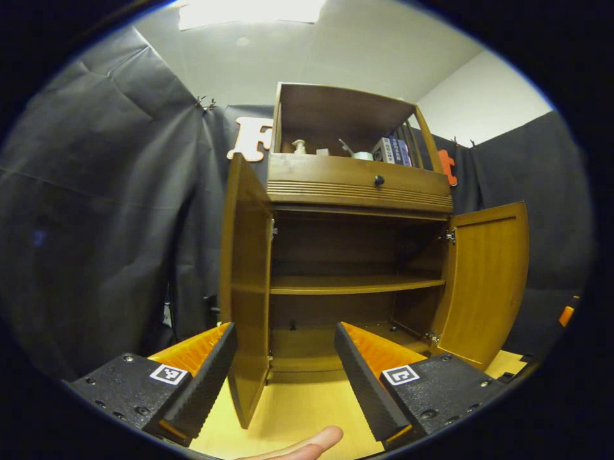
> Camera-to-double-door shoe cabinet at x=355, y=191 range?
0.477 m.
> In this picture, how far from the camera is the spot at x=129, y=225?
0.413 m.
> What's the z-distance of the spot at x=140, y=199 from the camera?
0.455 m.
